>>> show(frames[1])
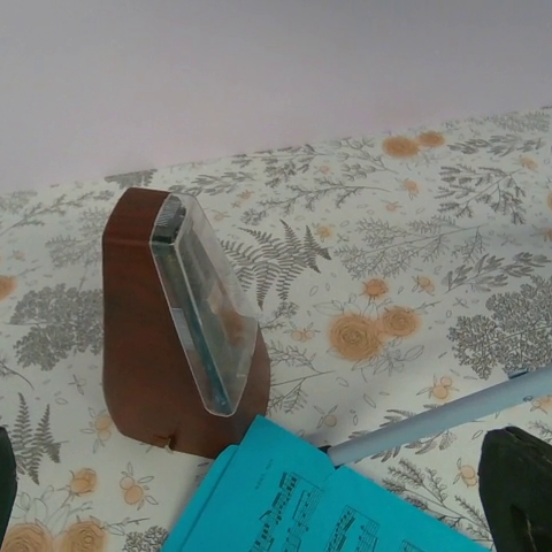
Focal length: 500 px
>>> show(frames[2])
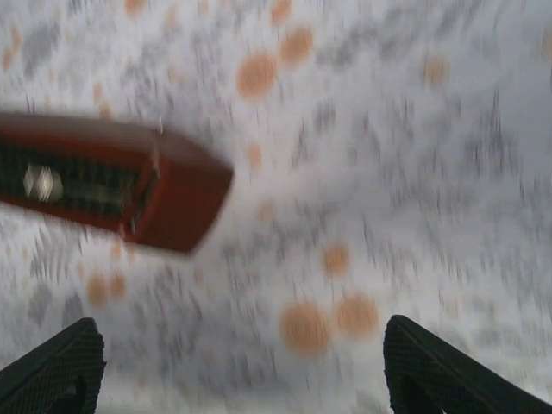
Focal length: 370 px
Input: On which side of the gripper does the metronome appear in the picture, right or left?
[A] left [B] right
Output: [A] left
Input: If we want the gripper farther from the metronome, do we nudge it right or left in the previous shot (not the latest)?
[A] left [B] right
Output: [B] right
